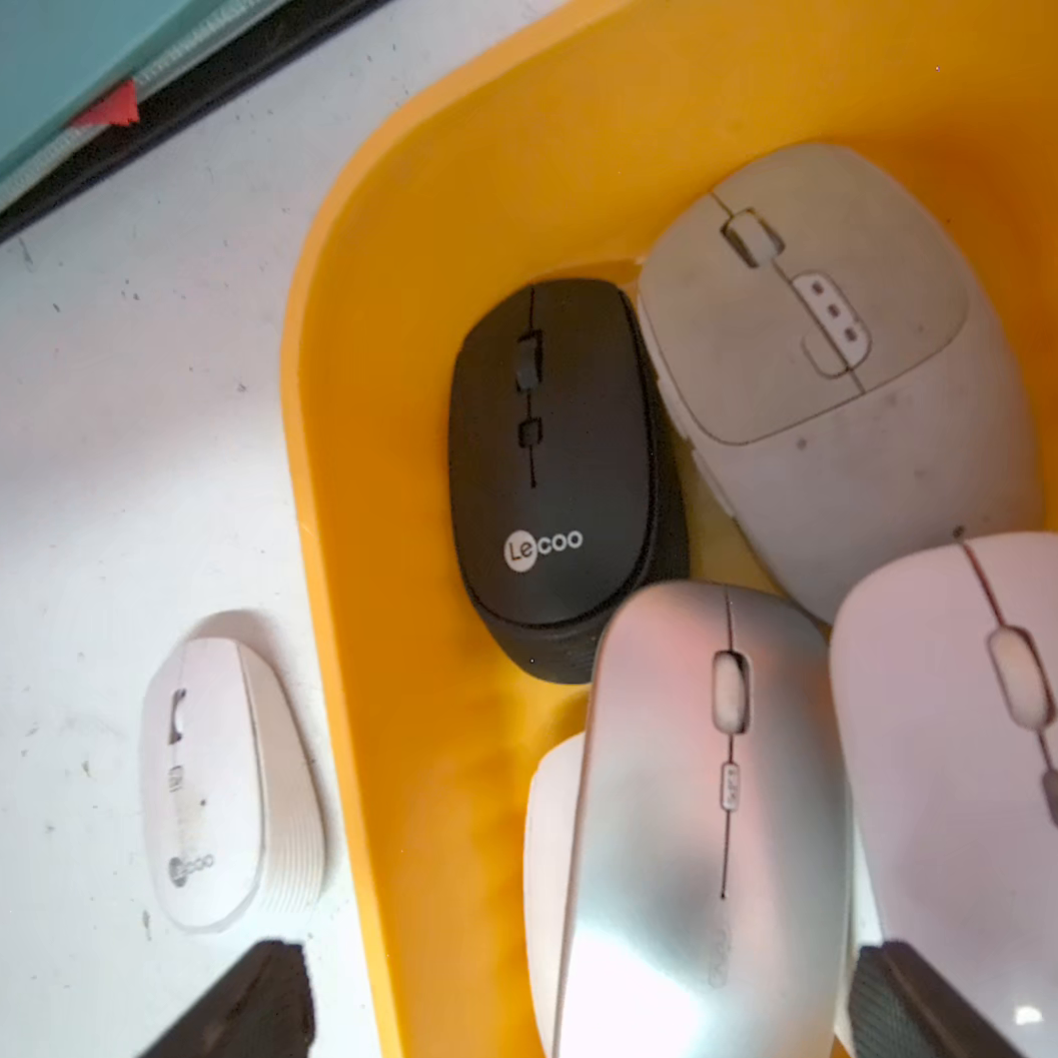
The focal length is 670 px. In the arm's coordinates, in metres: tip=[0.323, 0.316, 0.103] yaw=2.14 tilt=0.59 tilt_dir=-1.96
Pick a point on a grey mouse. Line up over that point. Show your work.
Grey mouse: pixel (702, 969)
Going straight down, the gripper lands at: (673, 875)
Offset right in the image: about 0.006 m
Offset up in the image: about -0.017 m
Image right, in the arm's axes = (cos(yaw), sin(yaw)) = (cos(2.14), sin(2.14)) = (-0.539, 0.842)
Image up, in the arm's axes = (-sin(yaw), cos(yaw)) = (-0.842, -0.539)
Move = offset right * image right + offset up * image up = 0.006 * (-0.539, 0.842) + (-0.017) * (-0.842, -0.539) = (0.011, 0.014) m
New position = tip + move = (0.323, 0.316) + (0.011, 0.014) = (0.334, 0.330) m
Length of the move = sqrt(0.011^2 + 0.014^2) = 0.018 m
Lined up already (within 0.02 m)? 0.018 < 0.02, so yes
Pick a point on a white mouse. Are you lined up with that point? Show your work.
White mouse: pixel (1056, 819)
Going straight down, the gripper lands at: (673, 875)
Offset right in the image: about 0.065 m
Offset up in the image: about 0.018 m
Image right, in the arm's axes = (cos(yaw), sin(yaw)) = (cos(2.14), sin(2.14)) = (-0.539, 0.842)
Image up, in the arm's axes = (-sin(yaw), cos(yaw)) = (-0.842, -0.539)
Move = offset right * image right + offset up * image up = 0.065 * (-0.539, 0.842) + 0.018 * (-0.842, -0.539) = (-0.050, 0.045) m
New position = tip + move = (0.323, 0.316) + (-0.050, 0.045) = (0.273, 0.361) m
Length of the move = sqrt((-0.050)^2 + 0.045^2) = 0.067 m
Lined up (within 0.02 m)? 0.067 >= 0.02, so no
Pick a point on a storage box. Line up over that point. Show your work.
Storage box: pixel (1049, 118)
Going straight down, the gripper lands at: (673, 875)
Offset right in the image: about 0.068 m
Offset up in the image: about 0.134 m
Image right, in the arm's axes = (cos(yaw), sin(yaw)) = (cos(2.14), sin(2.14)) = (-0.539, 0.842)
Image up, in the arm's axes = (-sin(yaw), cos(yaw)) = (-0.842, -0.539)
Move = offset right * image right + offset up * image up = 0.068 * (-0.539, 0.842) + 0.134 * (-0.842, -0.539) = (-0.149, -0.015) m
New position = tip + move = (0.323, 0.316) + (-0.149, -0.015) = (0.174, 0.301) m
Length of the move = sqrt((-0.149)^2 + (-0.015)^2) = 0.150 m
Lined up already (within 0.02 m)? 0.150 >= 0.02, so no
